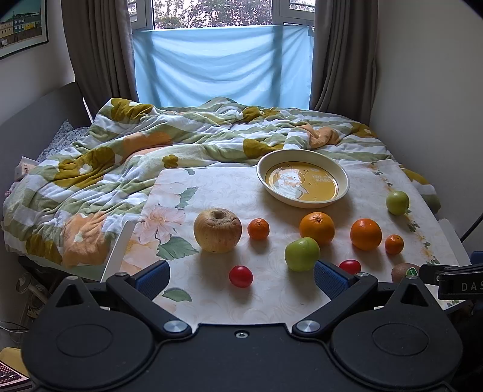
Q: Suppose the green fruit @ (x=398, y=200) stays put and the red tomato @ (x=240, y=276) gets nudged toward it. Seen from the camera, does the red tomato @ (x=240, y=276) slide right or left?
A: right
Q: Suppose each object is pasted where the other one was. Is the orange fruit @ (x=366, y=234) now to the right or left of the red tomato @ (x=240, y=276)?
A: left
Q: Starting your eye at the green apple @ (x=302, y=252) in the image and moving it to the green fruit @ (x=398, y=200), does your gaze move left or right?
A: right
